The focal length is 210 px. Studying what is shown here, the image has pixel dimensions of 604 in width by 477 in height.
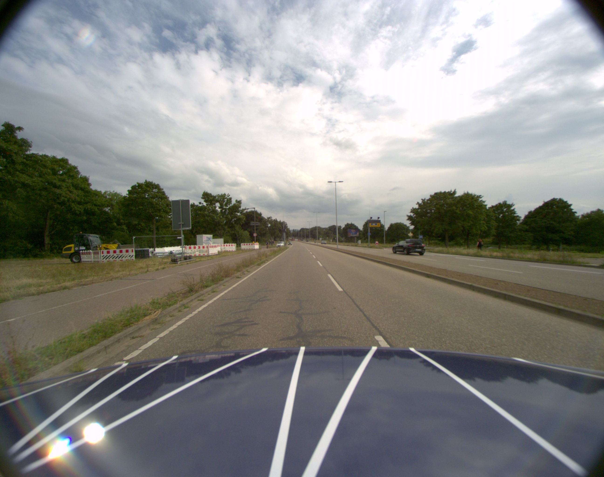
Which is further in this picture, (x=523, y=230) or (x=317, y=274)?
(x=523, y=230)

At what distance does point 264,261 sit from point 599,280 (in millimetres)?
17050

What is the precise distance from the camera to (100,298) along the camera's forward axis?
242 inches

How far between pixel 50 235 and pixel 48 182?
538 inches

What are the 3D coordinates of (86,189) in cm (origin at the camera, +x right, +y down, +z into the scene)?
(-3039, -720, 2973)

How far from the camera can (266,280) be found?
8.99m

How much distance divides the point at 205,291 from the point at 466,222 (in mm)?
50165

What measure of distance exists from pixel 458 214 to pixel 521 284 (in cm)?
3921

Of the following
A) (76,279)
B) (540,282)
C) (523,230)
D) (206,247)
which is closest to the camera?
(540,282)

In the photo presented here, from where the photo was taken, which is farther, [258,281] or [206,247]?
[206,247]

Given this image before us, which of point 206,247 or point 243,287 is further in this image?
point 206,247

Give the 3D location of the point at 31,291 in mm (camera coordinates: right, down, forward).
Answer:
(-8945, 1655, 6979)

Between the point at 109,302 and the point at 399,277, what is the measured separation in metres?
9.93

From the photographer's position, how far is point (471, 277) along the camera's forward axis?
9.00 m

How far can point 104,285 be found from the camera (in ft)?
25.6

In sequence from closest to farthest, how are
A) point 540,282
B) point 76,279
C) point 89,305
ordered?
point 89,305, point 540,282, point 76,279

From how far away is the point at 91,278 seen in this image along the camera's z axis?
29.5 feet

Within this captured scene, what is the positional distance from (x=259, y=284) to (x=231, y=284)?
1151mm

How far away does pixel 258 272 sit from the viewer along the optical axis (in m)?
11.3

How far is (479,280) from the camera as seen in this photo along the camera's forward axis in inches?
333

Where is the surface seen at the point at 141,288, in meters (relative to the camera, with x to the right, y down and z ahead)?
(-5.59, 1.64, 7.33)

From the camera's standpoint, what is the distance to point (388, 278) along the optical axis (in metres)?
9.05

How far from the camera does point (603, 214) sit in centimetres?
4633
